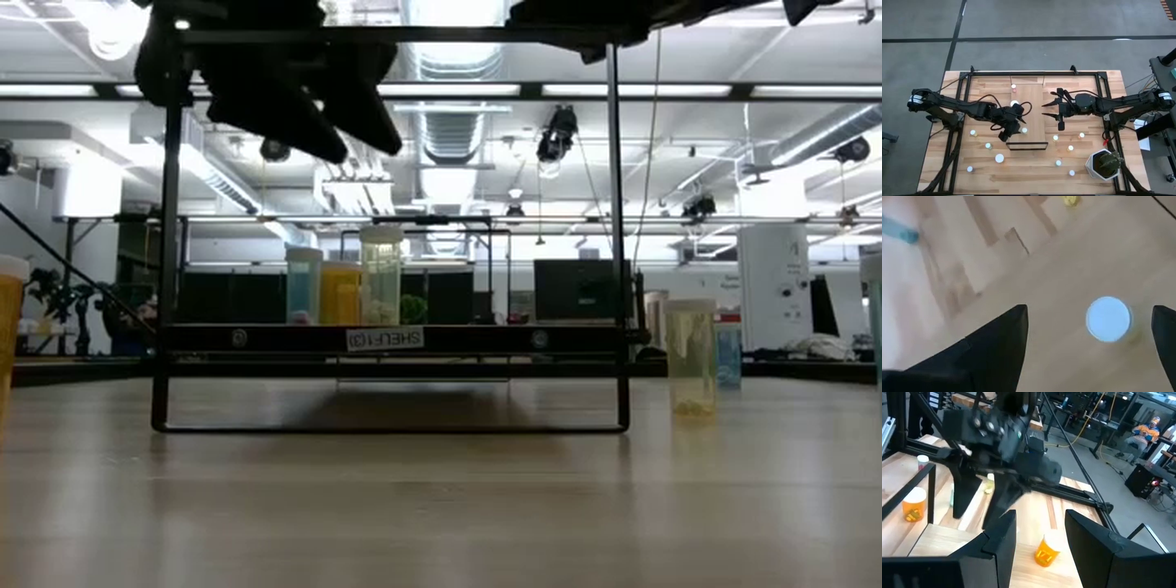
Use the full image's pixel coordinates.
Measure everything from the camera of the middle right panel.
What is the projected distance from the fingertips to the white cap at (1110,319) along the approach direction? No need to be exact. -> 36 mm
how much left or right till im lined up with the white cap at (1110,319)
No need to be exact. -> 14 mm right
In the camera's picture, would you move the gripper up or down to point at the white cap at (1110,319)? -> Down
